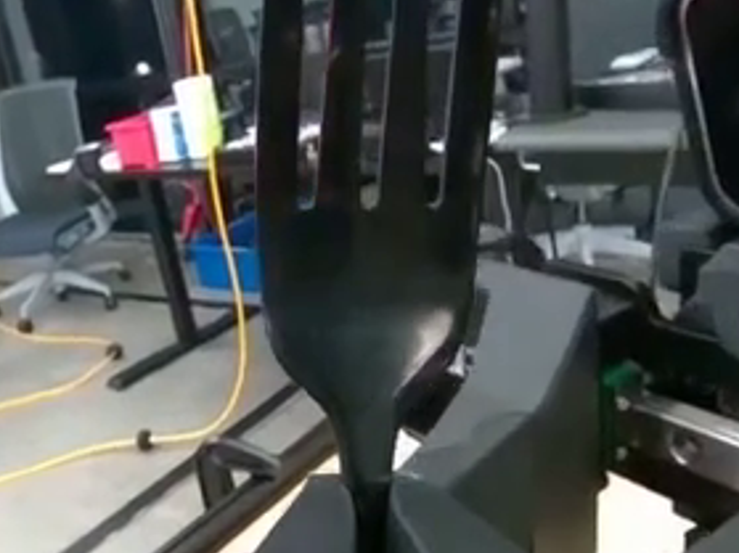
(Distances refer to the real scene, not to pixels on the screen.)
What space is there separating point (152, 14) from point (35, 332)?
5.638 ft

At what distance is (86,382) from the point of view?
3100mm

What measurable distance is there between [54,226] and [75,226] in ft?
0.330

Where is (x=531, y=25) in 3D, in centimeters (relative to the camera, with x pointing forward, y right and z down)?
(104.5, 17.9, -28.4)

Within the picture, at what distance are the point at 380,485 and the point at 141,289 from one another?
13.249 feet

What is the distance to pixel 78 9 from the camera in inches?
178.40

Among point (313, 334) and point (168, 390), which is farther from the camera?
point (168, 390)

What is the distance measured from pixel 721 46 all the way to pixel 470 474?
8.3cm

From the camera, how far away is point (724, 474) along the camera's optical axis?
15.8cm

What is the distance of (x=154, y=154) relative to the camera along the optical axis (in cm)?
256.7

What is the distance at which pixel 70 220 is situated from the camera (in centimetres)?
387.6

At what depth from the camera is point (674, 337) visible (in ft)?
0.564

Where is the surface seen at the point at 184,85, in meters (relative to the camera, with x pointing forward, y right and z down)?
(2.494, -0.542, -0.549)

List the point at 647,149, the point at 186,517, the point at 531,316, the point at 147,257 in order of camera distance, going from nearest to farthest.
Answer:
the point at 531,316 → the point at 647,149 → the point at 186,517 → the point at 147,257

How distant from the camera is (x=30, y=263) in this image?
14.460 feet

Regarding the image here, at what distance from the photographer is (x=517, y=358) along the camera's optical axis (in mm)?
158

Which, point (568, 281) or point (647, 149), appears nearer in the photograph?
point (568, 281)
